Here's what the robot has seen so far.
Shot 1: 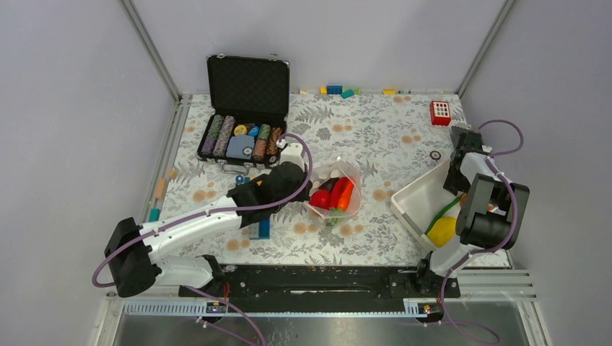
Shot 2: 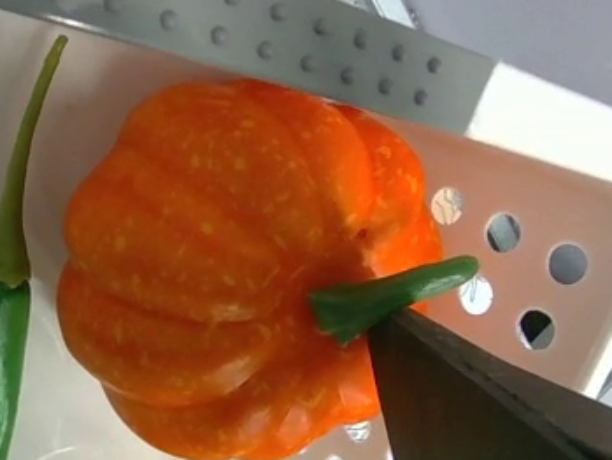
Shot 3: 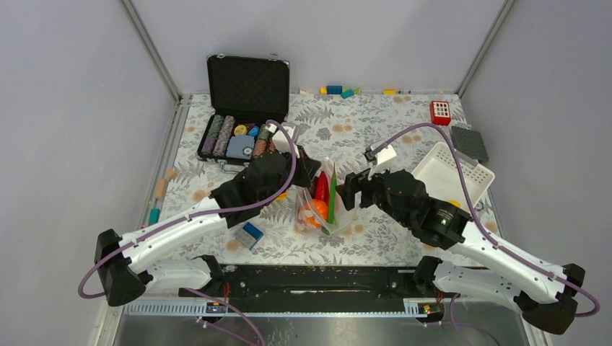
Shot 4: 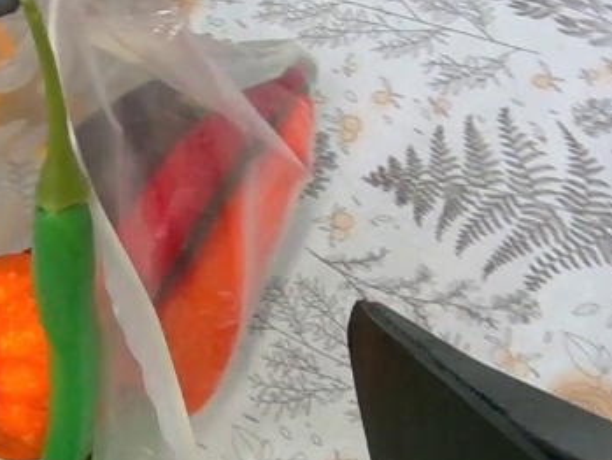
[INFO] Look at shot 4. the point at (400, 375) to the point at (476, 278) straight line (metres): 0.304
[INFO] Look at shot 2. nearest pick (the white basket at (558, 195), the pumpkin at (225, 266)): pumpkin
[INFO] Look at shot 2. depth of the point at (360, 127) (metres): 0.135
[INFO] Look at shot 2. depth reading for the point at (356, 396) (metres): 0.141
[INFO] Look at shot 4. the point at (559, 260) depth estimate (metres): 0.420
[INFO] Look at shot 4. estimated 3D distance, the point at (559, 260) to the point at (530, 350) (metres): 0.051
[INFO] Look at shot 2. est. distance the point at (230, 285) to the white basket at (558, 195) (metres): 0.071
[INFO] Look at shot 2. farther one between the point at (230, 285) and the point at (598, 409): point at (230, 285)
